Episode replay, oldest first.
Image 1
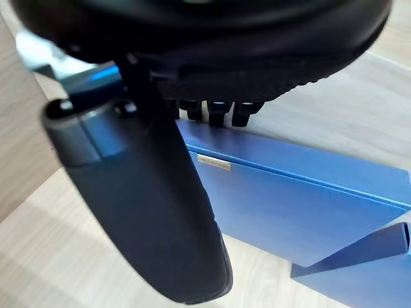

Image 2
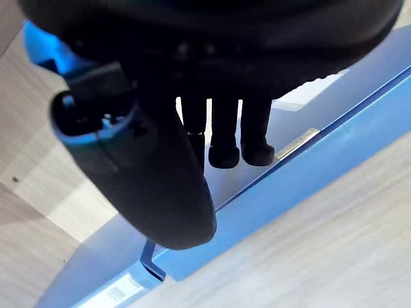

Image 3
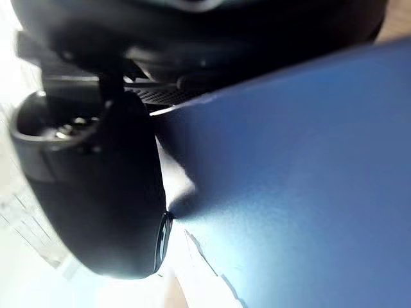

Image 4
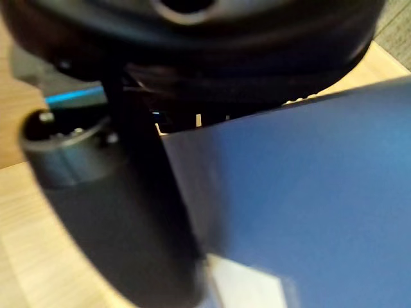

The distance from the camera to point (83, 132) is 4.6 cm.
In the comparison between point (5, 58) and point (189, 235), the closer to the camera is point (189, 235).
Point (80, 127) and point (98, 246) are 3.8 cm apart.
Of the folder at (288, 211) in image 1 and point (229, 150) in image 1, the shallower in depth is point (229, 150) in image 1.
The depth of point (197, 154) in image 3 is 6.1 cm.
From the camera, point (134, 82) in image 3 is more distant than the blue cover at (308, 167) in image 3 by 2.9 cm.
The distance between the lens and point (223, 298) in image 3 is 9.8 cm.
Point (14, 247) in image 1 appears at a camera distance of 34.1 cm.
